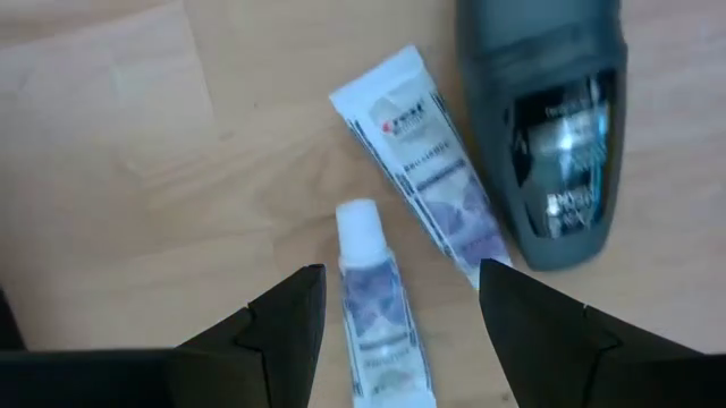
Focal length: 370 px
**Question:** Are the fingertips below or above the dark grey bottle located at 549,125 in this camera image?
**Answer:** Below

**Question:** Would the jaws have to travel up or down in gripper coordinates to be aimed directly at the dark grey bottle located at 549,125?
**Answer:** Up

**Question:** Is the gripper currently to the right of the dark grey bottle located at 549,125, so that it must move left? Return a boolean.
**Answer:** False

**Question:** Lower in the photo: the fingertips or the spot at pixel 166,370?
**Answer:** The spot at pixel 166,370

